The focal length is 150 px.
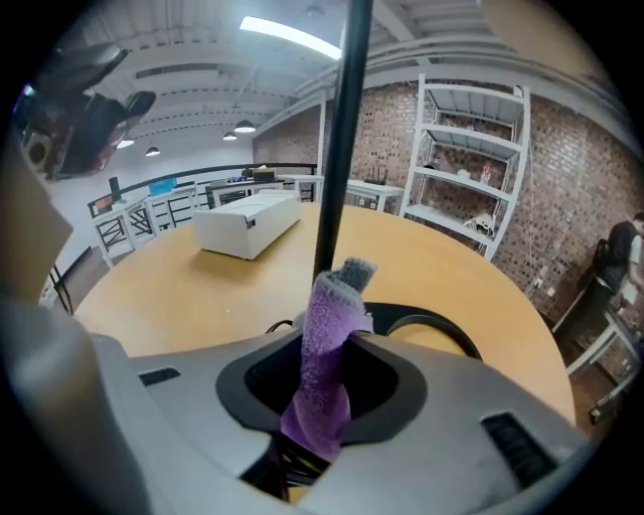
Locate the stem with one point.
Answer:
[342, 142]

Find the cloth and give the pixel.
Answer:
(327, 323)

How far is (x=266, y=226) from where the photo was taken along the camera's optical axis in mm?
276

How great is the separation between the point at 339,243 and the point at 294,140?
435.2 centimetres

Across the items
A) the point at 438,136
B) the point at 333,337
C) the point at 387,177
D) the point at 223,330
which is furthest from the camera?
the point at 387,177

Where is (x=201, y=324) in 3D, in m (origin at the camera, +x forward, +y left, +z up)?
(0.136, 0.138, -0.080)

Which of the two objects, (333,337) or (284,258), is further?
(284,258)

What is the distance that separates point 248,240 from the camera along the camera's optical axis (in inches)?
9.03

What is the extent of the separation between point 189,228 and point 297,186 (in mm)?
1876

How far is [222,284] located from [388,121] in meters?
2.68

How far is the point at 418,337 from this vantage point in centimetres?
14.2

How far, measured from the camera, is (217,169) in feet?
6.49

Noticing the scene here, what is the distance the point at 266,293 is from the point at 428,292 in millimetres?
244

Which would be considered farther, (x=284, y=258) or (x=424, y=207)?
(x=424, y=207)

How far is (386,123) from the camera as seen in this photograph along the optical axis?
1697 mm

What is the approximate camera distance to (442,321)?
0.14m

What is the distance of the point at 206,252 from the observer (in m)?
0.27

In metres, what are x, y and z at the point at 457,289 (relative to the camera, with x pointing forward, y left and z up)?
(0.216, -0.240, -0.062)

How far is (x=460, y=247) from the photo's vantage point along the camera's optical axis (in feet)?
1.23
